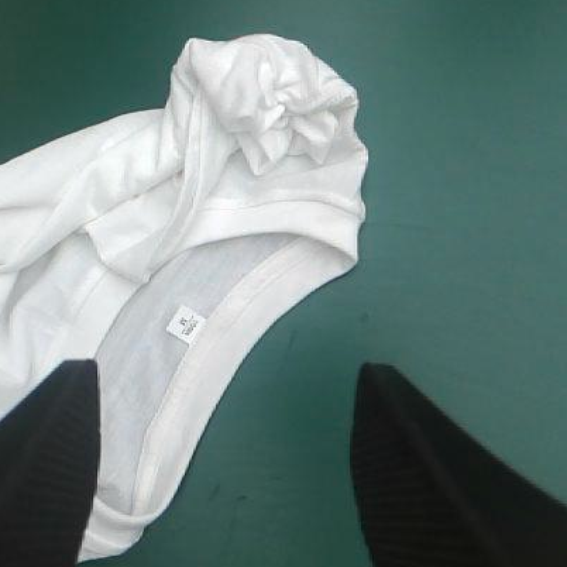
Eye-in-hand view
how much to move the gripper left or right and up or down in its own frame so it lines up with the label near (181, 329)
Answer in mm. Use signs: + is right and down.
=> -21, 99
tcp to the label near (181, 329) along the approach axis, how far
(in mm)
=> 208
